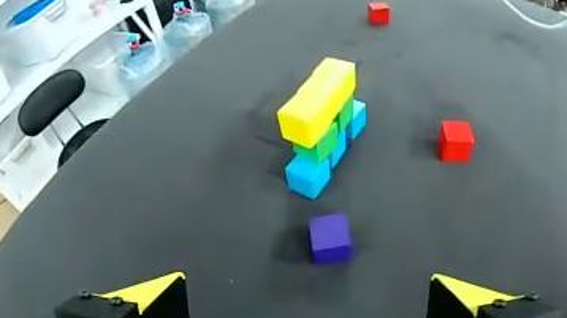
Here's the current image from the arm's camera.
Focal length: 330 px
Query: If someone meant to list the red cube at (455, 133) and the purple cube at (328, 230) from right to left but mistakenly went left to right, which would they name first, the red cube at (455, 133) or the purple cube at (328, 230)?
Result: the purple cube
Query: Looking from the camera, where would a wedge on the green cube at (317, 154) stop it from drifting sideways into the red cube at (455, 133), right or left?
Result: right
